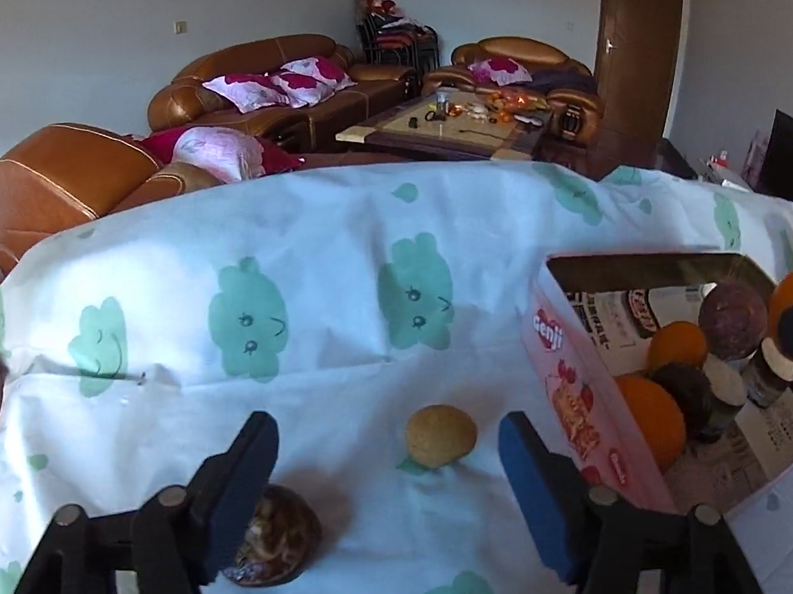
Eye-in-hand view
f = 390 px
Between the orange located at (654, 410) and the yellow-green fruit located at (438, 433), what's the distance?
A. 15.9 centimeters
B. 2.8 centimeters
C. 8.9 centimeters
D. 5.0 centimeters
C.
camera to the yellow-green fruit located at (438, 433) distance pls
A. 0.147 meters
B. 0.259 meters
A.
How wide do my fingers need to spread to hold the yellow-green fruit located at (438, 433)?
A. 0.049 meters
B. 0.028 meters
B.
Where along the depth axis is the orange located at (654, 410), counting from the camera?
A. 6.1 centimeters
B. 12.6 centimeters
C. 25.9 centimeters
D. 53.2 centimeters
B.
